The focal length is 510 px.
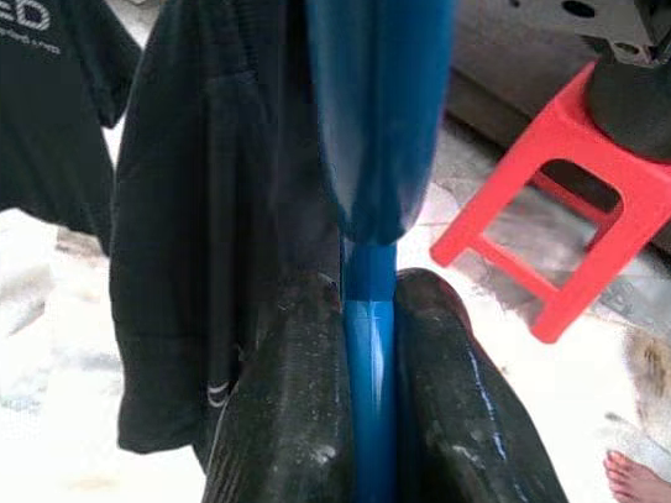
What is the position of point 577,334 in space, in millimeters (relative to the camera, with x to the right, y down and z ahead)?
(566, 194, 1183)

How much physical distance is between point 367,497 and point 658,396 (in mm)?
1317

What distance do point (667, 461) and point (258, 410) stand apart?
49.97 inches

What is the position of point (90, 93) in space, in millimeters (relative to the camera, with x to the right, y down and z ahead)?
(-293, -189, 593)

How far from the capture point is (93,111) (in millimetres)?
600

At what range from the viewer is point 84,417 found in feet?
2.74

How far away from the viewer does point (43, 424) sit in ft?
2.68

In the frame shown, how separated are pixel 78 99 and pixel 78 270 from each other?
51.4cm

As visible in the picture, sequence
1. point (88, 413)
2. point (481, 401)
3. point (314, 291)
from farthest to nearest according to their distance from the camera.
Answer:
point (88, 413) → point (314, 291) → point (481, 401)

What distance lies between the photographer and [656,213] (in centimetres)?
88.6

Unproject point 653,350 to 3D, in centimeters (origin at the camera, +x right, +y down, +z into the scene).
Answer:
(75.7, 23.6, 120.9)

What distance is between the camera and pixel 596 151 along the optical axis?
0.90 meters

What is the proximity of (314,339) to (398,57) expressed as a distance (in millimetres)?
39

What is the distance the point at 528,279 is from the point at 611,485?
42.6 centimetres

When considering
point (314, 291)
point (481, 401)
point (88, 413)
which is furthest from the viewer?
point (88, 413)

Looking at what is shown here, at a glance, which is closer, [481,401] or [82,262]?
[481,401]

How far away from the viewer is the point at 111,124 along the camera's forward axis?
634 mm

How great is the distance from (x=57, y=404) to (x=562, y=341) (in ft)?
3.45

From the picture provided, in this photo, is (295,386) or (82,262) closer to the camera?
(295,386)

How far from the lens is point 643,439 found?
1057mm

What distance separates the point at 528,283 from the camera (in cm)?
108.9

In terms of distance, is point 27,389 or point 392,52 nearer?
point 392,52

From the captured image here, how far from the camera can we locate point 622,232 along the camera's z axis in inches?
36.49
